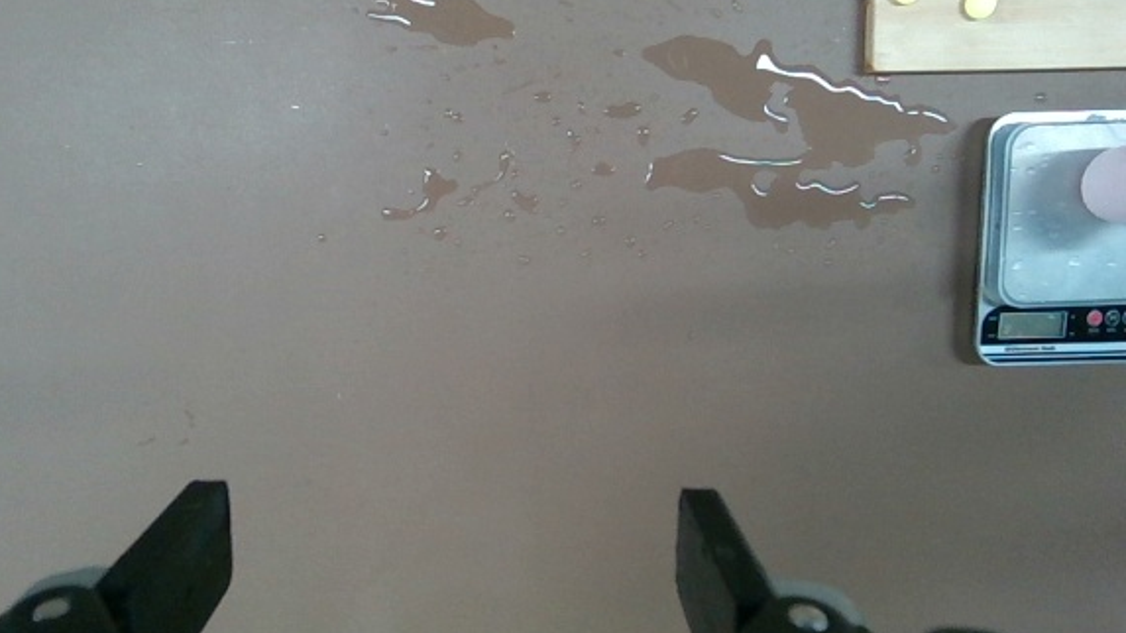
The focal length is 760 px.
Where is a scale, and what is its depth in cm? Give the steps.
Location: (1050, 258)
Opposite edges: (1050, 113), (1050, 362)
Size in the image = 362 − 113 = 249 px
Real size ≈ 20.1 cm
Distance = focal length × real size / size in the image = 760 × 20.1 / 249 = 61.3 cm
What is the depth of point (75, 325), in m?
0.63
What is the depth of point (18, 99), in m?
0.60
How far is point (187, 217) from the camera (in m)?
0.62
